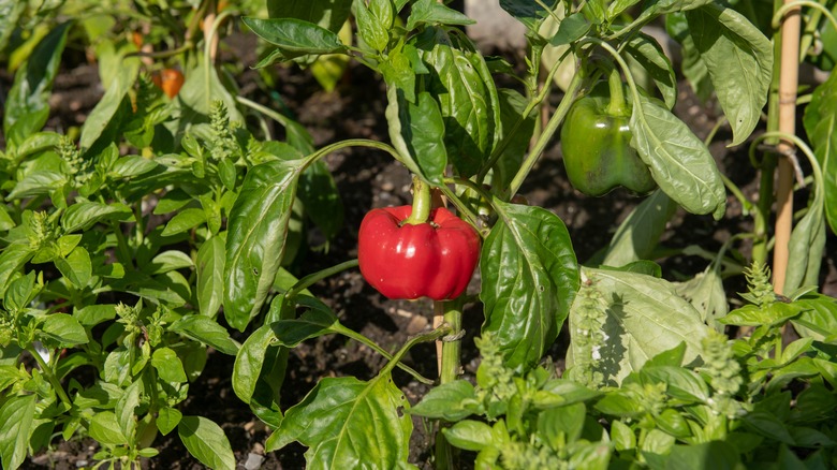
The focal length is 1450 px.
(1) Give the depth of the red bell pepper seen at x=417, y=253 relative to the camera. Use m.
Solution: 1.012 meters.
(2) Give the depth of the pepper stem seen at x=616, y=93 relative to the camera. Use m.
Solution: 1.070 meters.
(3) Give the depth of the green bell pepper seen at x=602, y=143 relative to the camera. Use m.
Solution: 1.069 meters.
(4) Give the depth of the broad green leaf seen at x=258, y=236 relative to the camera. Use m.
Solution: 1.020 meters.
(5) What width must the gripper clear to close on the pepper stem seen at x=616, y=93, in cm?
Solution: 1.0 centimeters.
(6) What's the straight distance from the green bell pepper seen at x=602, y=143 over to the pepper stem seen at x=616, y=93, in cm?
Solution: 3.8 centimeters.
